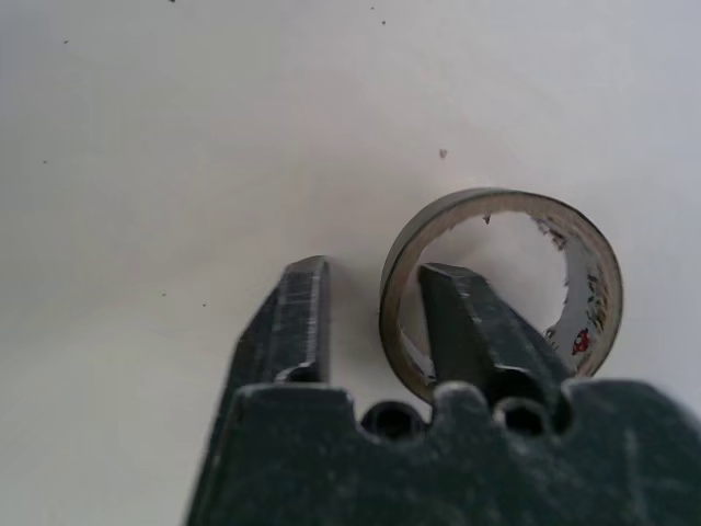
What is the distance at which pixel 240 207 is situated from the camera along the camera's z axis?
0.367 feet

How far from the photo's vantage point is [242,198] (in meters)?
0.112

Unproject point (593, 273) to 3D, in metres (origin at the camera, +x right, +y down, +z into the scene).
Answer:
(0.062, 0.003, 0.108)

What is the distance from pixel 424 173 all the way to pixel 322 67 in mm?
38

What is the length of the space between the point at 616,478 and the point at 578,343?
0.222 feet

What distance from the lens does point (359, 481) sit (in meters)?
0.050

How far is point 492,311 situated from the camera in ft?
0.254

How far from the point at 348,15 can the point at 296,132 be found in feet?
0.106

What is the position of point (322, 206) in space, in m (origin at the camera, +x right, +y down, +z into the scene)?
(-0.006, -0.014, 0.113)

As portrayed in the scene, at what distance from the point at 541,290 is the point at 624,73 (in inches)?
2.50

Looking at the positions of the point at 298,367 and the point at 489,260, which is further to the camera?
the point at 489,260

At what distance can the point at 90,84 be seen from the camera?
0.352ft

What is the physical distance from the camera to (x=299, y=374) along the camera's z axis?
0.066 metres

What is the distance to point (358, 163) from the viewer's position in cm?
11.3

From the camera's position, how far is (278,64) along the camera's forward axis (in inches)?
4.32

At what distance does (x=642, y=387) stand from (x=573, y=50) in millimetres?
95

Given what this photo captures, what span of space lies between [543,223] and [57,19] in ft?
0.432

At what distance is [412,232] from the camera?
0.105 metres

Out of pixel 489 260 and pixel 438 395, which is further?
pixel 489 260

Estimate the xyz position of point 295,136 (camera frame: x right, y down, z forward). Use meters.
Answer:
(-0.013, -0.032, 0.111)

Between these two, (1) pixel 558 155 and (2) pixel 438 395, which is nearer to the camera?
(2) pixel 438 395
